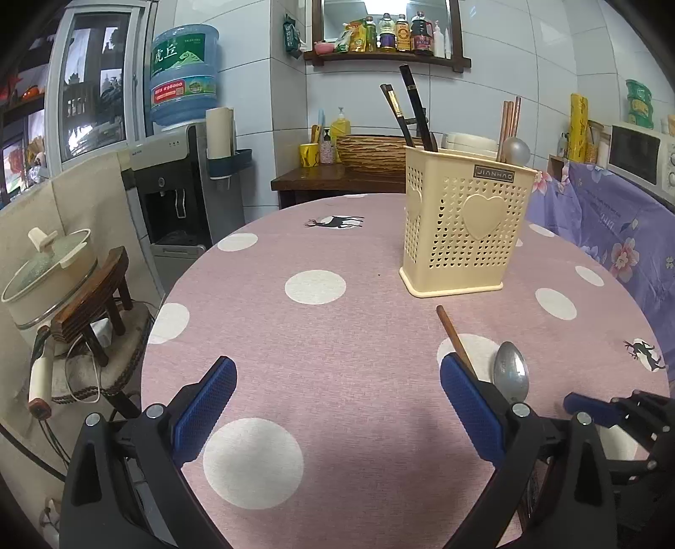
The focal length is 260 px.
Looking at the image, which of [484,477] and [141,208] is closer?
[484,477]

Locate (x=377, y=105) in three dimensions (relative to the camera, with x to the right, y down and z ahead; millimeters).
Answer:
(182, -829, 992)

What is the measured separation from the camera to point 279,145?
0.863 m

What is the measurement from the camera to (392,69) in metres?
0.873

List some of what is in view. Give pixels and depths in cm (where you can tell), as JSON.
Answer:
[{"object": "purple floral cloth", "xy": [611, 220]}, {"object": "dark side table", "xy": [329, 180], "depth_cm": 80.2}, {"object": "small dark wooden stool", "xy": [97, 304]}]

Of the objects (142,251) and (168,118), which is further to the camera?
(142,251)

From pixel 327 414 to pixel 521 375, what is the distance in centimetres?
15.4

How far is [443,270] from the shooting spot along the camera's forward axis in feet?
0.853

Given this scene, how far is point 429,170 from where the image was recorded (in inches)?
7.77

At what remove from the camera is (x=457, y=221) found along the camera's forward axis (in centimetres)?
22.5

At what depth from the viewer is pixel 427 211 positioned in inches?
8.71

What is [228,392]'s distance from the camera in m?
0.097

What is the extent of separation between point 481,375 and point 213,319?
0.864 feet

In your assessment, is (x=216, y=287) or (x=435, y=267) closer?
(x=435, y=267)

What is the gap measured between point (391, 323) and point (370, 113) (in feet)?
3.757

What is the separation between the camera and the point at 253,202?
0.967 m

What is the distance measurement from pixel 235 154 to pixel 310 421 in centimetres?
80.6

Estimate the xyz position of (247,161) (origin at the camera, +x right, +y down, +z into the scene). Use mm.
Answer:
(-313, -417, 780)
